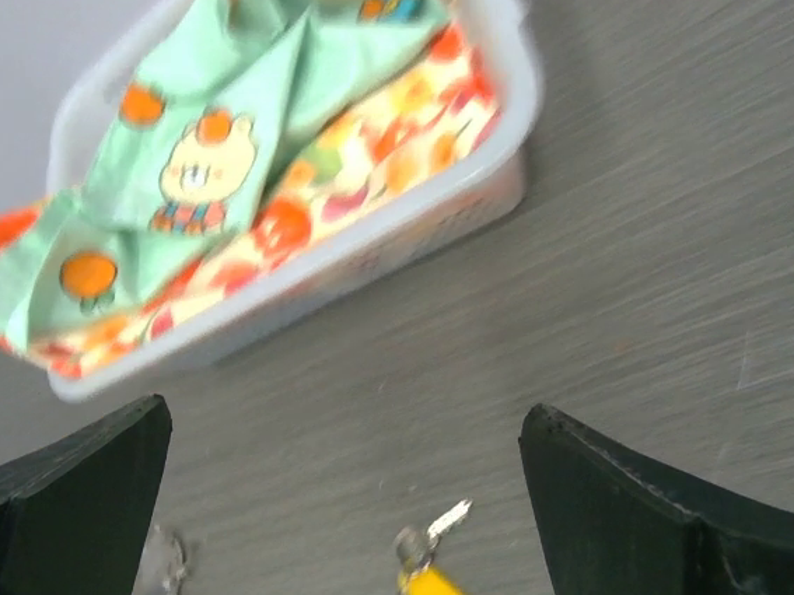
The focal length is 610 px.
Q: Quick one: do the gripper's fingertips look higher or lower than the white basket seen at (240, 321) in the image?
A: lower
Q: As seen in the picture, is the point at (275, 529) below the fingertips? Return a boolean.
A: true
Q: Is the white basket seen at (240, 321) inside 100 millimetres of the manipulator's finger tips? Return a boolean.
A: false
